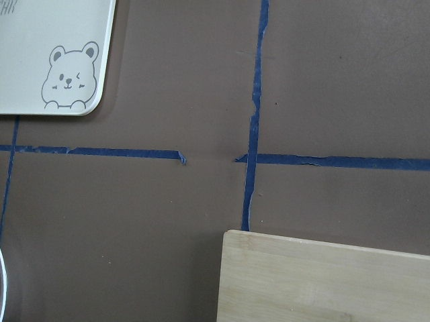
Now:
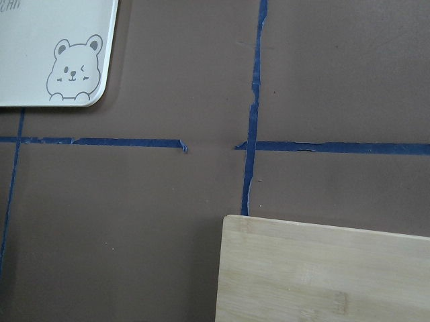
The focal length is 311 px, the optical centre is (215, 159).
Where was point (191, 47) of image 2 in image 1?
[190, 56]
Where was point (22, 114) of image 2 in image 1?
[16, 122]
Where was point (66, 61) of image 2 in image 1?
[62, 68]
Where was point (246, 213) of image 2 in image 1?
[247, 229]
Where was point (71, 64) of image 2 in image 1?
[67, 71]
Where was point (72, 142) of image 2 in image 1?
[68, 152]
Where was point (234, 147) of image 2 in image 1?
[234, 160]
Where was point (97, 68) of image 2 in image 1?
[93, 75]
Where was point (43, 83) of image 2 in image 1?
[38, 90]
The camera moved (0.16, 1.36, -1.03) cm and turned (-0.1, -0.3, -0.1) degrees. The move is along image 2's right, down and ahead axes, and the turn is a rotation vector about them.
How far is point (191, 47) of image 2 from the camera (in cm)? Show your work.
Same point in image 1: (190, 56)
Lens distortion: small
Without the rotation = (190, 56) rotated by (0.1, 0.3, 0.1) degrees = (192, 55)
Shift in y = 55 - 47 = 8 px, too small to triangulate
Depth by eye ≈ 38.3 cm
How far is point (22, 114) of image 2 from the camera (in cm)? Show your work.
Same point in image 1: (16, 122)
Lens distortion: small
Without the rotation = (16, 122) rotated by (0.1, 0.3, 0.1) degrees = (18, 121)
Shift in y = 121 - 114 = 7 px, too small to triangulate
Depth by eye ≈ 50.8 cm
